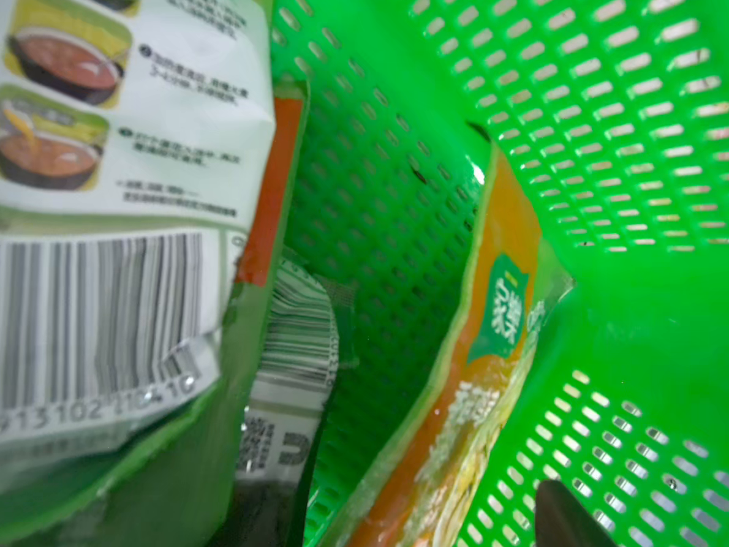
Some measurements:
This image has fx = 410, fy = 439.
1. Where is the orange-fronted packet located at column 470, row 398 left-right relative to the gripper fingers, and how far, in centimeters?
1.4 cm right.
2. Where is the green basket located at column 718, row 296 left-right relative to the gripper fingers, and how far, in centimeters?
11.0 cm right.
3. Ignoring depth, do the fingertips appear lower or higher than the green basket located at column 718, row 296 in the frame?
Lower.
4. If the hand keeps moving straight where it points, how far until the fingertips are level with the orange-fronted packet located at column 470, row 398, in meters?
About 0.007 m.
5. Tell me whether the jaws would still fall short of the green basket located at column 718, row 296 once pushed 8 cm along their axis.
Nope.
